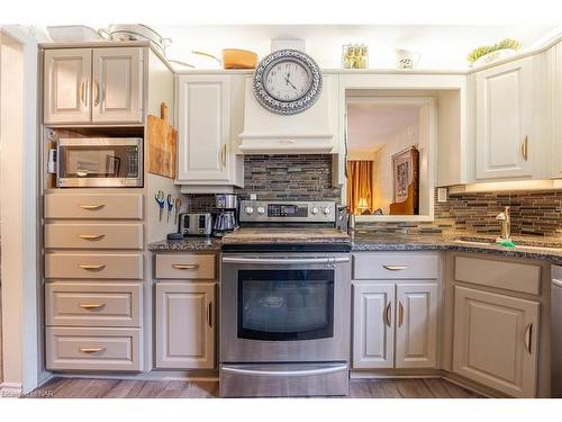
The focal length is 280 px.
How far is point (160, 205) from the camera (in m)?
1.85
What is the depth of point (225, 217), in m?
2.12
